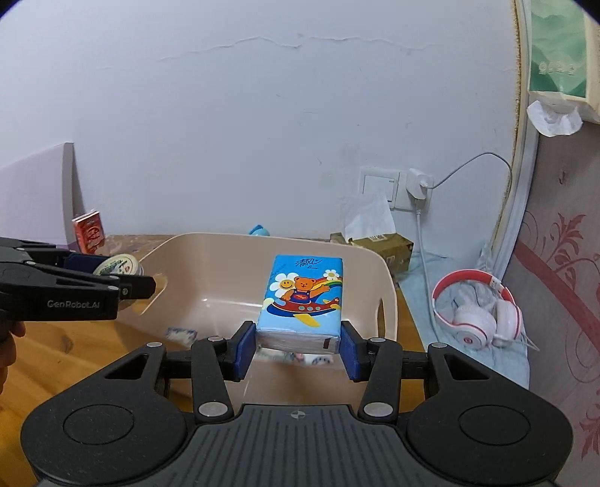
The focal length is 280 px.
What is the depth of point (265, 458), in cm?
4.3
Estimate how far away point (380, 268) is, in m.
0.34
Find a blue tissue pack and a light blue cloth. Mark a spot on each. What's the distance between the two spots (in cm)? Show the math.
Blue tissue pack: at (300, 315), depth ≈ 14.2 cm
Light blue cloth: at (509, 360), depth ≈ 40.9 cm
Gap in the image plane ≈ 44.8 cm
Depth gap = 40.9 - 14.2 = 26.7 cm
Distance = sqrt(gap in the image plane^2 + depth gap^2) = sqrt(44.8^2 + 26.7^2) = 52.2 cm
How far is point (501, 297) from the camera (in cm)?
46.9
